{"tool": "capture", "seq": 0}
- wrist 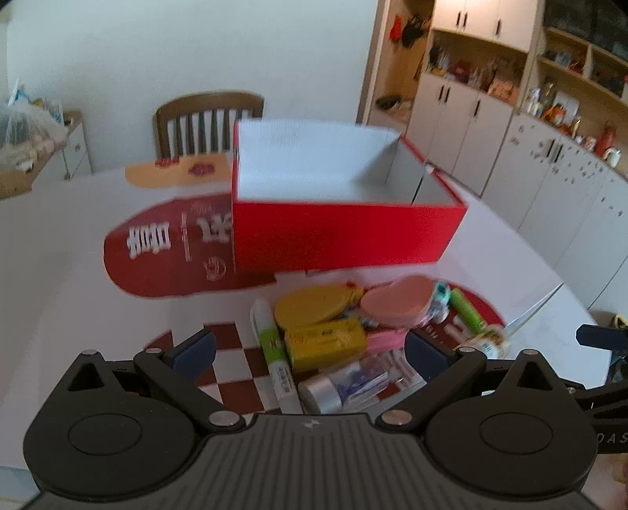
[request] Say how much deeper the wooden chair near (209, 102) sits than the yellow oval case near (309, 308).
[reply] 28.2 inches.
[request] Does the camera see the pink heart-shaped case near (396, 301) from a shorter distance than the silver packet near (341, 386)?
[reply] Nope.
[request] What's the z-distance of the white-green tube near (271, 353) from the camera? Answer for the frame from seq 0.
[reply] 9.8 inches.
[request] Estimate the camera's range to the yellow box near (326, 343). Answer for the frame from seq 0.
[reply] 9.8 inches.
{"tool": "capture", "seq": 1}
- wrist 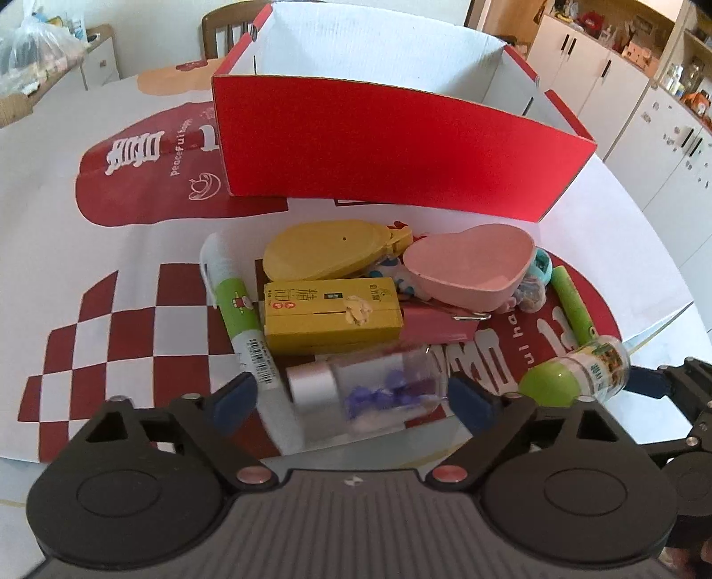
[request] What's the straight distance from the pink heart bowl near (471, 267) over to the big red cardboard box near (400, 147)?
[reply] 3.8 inches.
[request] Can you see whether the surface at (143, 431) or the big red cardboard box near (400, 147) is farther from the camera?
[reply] The big red cardboard box near (400, 147).
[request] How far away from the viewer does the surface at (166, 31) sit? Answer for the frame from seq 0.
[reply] 29.2 inches.
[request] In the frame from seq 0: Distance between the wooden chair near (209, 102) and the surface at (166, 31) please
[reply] 14.3 inches.
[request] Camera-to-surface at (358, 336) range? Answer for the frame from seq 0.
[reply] 10.1 inches.
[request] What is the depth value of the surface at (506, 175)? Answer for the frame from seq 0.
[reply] 68.4 inches.
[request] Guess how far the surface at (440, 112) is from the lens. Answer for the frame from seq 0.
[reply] 83.2 inches.
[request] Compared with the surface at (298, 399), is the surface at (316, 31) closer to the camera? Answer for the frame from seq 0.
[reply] Nope.
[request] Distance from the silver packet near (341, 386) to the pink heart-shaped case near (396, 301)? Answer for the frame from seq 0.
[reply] 3.7 inches.
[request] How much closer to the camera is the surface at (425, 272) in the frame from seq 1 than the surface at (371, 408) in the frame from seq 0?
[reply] 2.4 inches.
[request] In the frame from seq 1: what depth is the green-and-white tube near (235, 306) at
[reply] 6.7 inches.
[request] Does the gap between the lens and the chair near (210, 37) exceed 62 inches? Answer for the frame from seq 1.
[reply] Nope.
